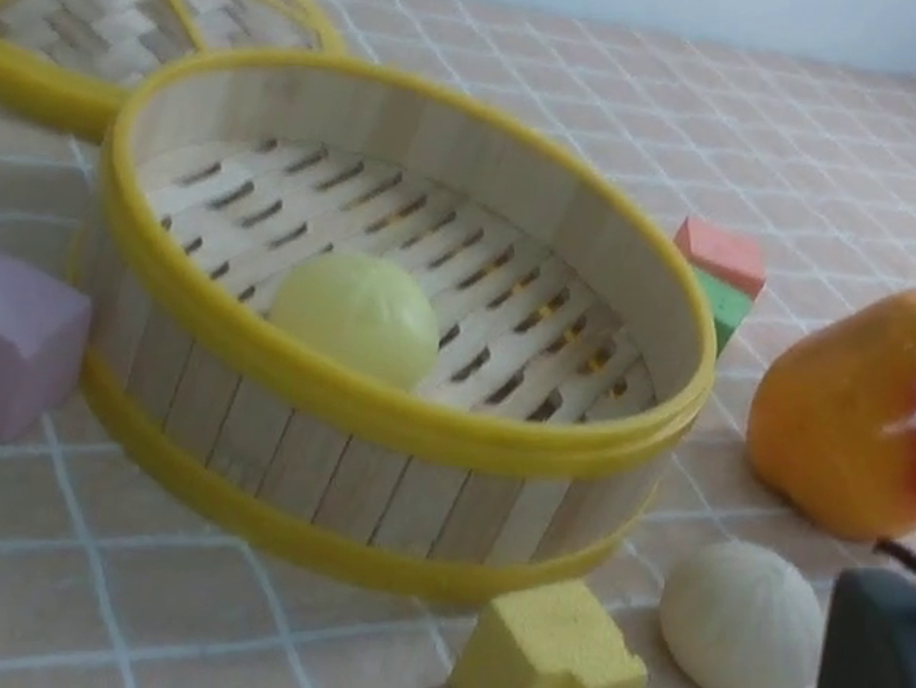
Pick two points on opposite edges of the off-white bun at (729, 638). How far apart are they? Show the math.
Physical size ≈ 4.6 cm
Edge pixels: (690, 678), (797, 570)
Apparent size = √((797 - 690)² + (678 - 570)²) = 152 px
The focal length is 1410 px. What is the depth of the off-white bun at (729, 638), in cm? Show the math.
Distance = focal length · physical size / apparent size = 1410 · 4.6 / 152 = 42.7 cm
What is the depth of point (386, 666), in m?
0.40
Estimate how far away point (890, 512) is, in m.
0.51
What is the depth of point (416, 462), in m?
0.40
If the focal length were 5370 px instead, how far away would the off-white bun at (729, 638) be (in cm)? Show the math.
Distance = focal length · physical size / apparent size = 5370 · 4.6 / 152 = 162.5 cm
